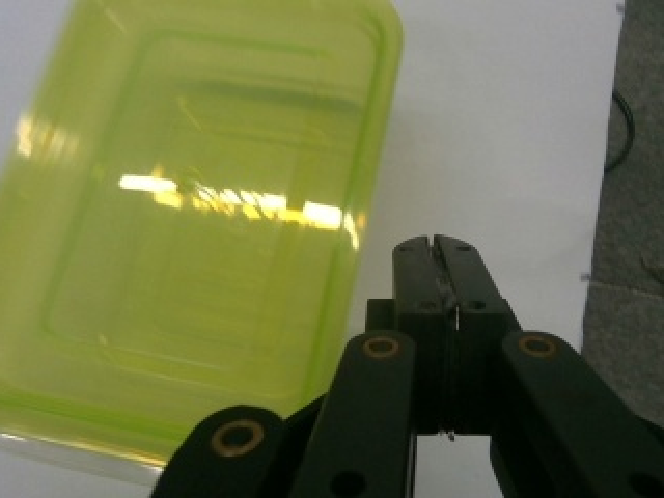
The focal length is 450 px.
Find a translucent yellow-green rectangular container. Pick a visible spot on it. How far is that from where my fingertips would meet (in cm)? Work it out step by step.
Where the fingertips would meet: pixel (429, 274), depth ≈ 11.2 cm
Translucent yellow-green rectangular container: pixel (183, 231), depth ≈ 18.5 cm
Ahead = object depth − fingertip depth = 18.5 − 11.2 = 7.3 cm
Right of the fingertips ≈ -9.5 cm
Down from the fingertips ≈ -1.4 cm
Total distance = √(ahead² + right² + down²) = √(7.3² + (-9.5)² + (-1.4)²) = 12.1 cm
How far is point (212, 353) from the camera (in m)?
0.172
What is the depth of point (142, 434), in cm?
16.6
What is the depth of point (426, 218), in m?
0.181
